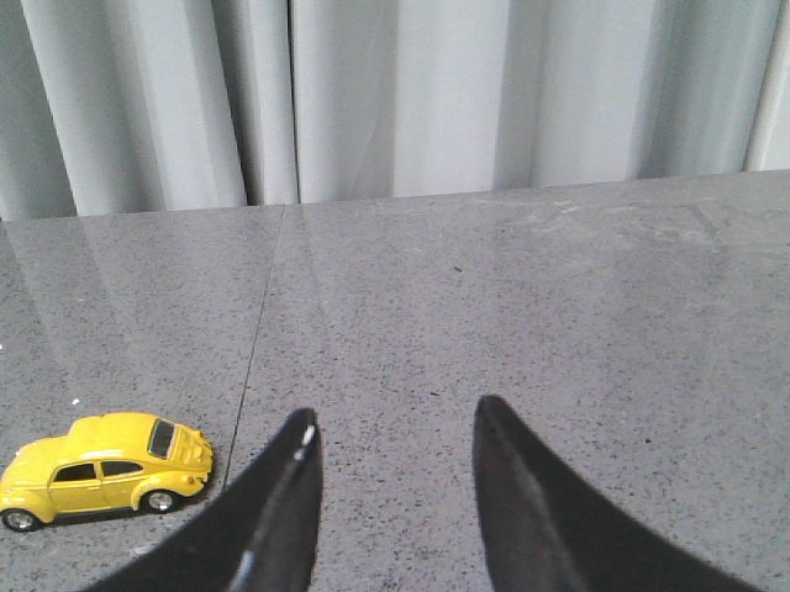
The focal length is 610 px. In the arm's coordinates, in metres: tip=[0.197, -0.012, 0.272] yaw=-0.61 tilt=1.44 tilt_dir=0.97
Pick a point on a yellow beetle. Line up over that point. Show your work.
Yellow beetle: at (138, 461)
Going straight down, the gripper lands: below the picture
Offset right in the picture ≈ -0.143 m
Offset up in the picture ≈ 0.139 m
Picture right, in the arm's axes = (cos(yaw), sin(yaw)) = (cos(-0.61), sin(-0.61)) = (0.820, -0.573)
Picture up, in the arm's axes = (-sin(yaw), cos(yaw)) = (0.573, 0.820)
Move = offset right · picture right + offset up · picture up = -0.143 · (0.820, -0.573) + 0.139 · (0.573, 0.820) = (-0.038, 0.196) m
New position = tip + move = (0.197, -0.012) + (-0.038, 0.196) = (0.159, 0.184) m
Distance to move = √((-0.038)² + 0.196²) = 0.200 m
Lined up before moving (within 0.02 m)? 0.200 ≥ 0.02, so no
